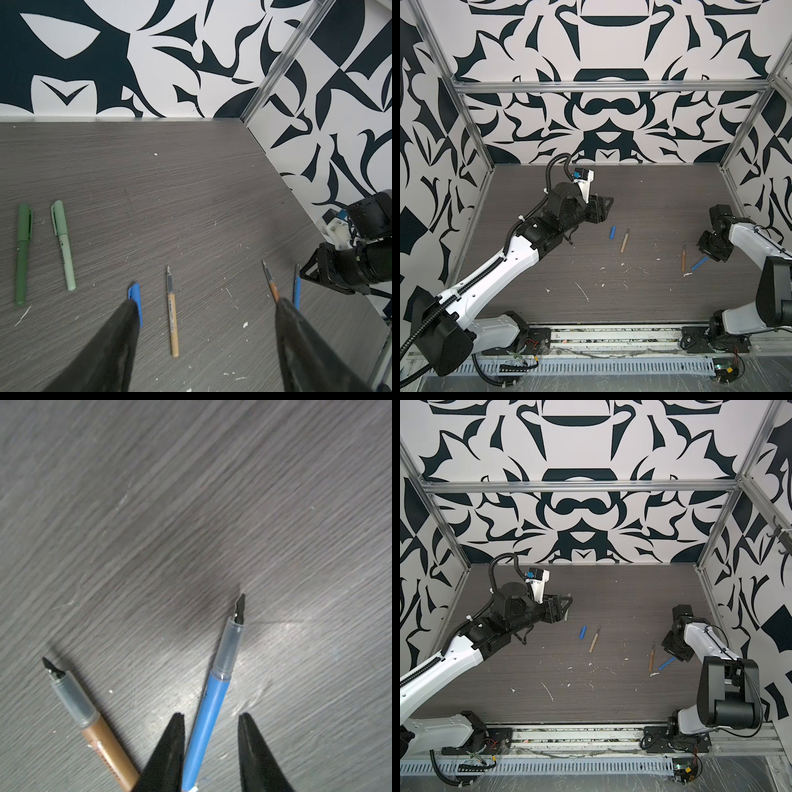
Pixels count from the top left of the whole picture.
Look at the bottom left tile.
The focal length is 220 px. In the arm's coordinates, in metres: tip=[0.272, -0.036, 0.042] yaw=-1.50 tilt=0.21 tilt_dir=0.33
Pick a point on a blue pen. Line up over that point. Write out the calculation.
Blue pen: pixel (211, 705)
Going straight down, the gripper lands at: (212, 686)
Offset right in the picture ≈ -0.001 m
Offset up in the picture ≈ -0.012 m
Picture right, in the arm's axes = (cos(yaw), sin(yaw)) = (cos(-1.50), sin(-1.50)) = (0.071, -0.997)
Picture up, in the arm's axes = (-sin(yaw), cos(yaw)) = (0.997, 0.071)
Move = offset right × picture right + offset up × picture up = -0.001 × (0.071, -0.997) + (-0.012) × (0.997, 0.071) = (-0.012, 0.000) m
New position = tip + move = (0.272, -0.036) + (-0.012, 0.000) = (0.260, -0.036) m
Length of the move = √((-0.012)² + 0.000²) = 0.012 m
Lined up before the move (within 0.02 m)? 0.012 < 0.02, so yes
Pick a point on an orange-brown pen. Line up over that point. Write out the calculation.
Orange-brown pen: pixel (102, 742)
Going straight down, the gripper lands at: (212, 686)
Offset right in the picture ≈ -0.064 m
Offset up in the picture ≈ -0.036 m
Picture right, in the arm's axes = (cos(yaw), sin(yaw)) = (cos(-1.50), sin(-1.50)) = (0.071, -0.997)
Picture up, in the arm's axes = (-sin(yaw), cos(yaw)) = (0.997, 0.071)
Move = offset right × picture right + offset up × picture up = -0.064 × (0.071, -0.997) + (-0.036) × (0.997, 0.071) = (-0.040, 0.061) m
New position = tip + move = (0.272, -0.036) + (-0.040, 0.061) = (0.232, 0.025) m
Length of the move = √((-0.040)² + 0.061²) = 0.073 m
Lined up before the move (within 0.02 m)? 0.073 ≥ 0.02, so no
